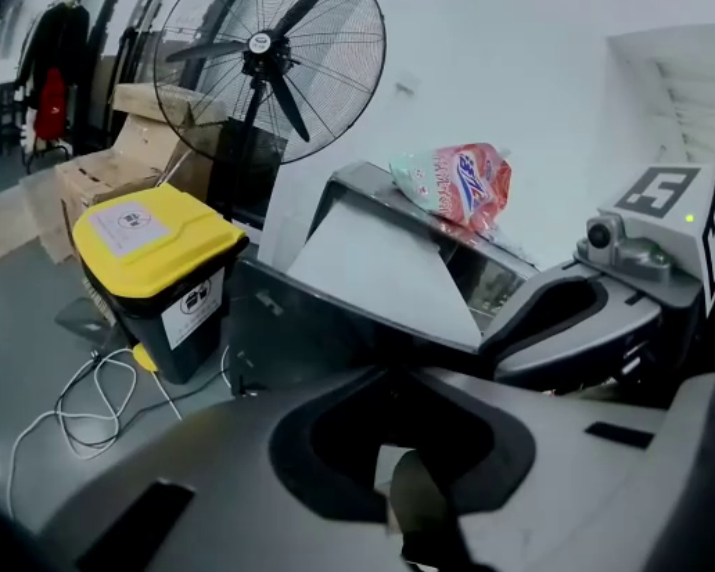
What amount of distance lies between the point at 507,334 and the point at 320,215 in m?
0.277

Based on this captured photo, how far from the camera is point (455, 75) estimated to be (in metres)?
0.588

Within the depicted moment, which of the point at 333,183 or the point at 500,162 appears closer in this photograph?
the point at 333,183

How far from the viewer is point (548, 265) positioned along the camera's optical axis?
3.678 feet

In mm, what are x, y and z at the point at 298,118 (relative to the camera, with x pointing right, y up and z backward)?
(-216, 543, -566)

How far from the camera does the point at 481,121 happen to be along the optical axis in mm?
690

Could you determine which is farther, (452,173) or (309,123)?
(309,123)

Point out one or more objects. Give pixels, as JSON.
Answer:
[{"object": "standing fan", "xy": [268, 51]}]

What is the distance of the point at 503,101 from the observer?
0.610m

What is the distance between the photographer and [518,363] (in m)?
0.086

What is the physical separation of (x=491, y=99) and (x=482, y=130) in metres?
0.166

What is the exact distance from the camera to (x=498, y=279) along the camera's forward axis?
0.994 feet

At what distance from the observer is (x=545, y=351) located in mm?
79

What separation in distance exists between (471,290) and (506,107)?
1036 mm

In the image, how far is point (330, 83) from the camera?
547mm

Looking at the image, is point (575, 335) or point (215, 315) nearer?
point (575, 335)

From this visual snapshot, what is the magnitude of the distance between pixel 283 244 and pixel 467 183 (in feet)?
2.740

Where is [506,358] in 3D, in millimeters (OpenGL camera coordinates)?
(79, -42, -94)
